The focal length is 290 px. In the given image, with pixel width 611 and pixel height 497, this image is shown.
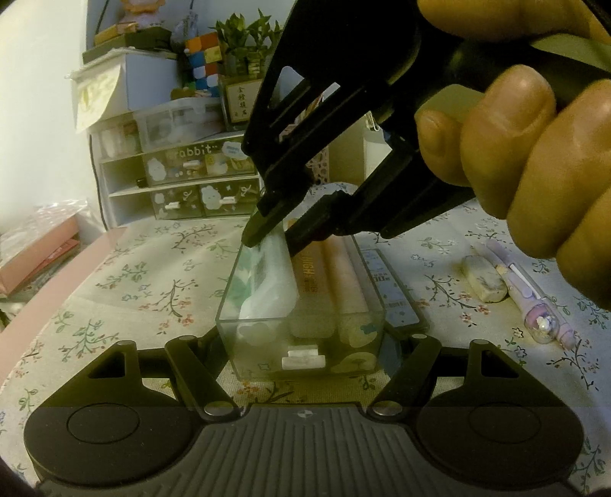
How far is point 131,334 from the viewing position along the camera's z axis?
0.160 metres

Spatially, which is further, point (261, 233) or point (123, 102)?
point (123, 102)

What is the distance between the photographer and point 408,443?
0.154 ft

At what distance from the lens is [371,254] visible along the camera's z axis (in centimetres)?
23.5

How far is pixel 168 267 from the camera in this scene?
231 millimetres

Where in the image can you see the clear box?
(302, 367)

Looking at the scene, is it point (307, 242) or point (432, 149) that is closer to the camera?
point (432, 149)

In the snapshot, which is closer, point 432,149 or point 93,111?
point 432,149

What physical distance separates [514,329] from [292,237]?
155mm

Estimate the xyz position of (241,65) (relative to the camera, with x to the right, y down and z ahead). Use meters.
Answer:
(-0.086, -0.262, 0.318)

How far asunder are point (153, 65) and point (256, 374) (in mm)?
344

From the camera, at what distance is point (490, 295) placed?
0.166m

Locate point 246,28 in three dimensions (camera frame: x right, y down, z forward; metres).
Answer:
(-0.082, -0.326, 0.301)

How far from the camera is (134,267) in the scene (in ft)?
0.768

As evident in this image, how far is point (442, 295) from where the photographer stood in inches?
7.17

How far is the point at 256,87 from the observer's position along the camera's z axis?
0.317 m

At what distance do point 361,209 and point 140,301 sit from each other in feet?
0.566

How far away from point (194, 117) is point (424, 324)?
0.304 m
